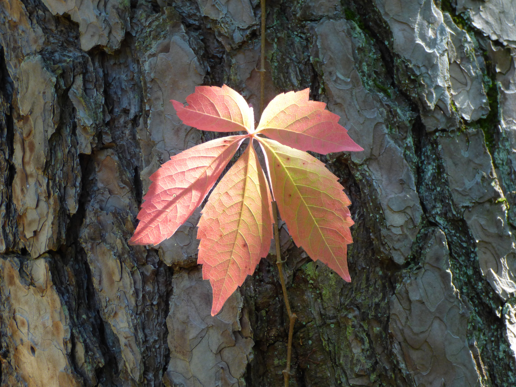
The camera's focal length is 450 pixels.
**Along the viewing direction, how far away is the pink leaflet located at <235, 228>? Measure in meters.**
0.239 metres

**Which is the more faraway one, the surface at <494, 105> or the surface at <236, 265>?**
the surface at <494, 105>

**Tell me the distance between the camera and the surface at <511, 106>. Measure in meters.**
0.308 metres

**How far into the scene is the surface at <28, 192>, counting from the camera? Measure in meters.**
0.315 metres

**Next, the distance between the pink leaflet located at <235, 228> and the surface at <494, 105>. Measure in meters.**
0.201 metres

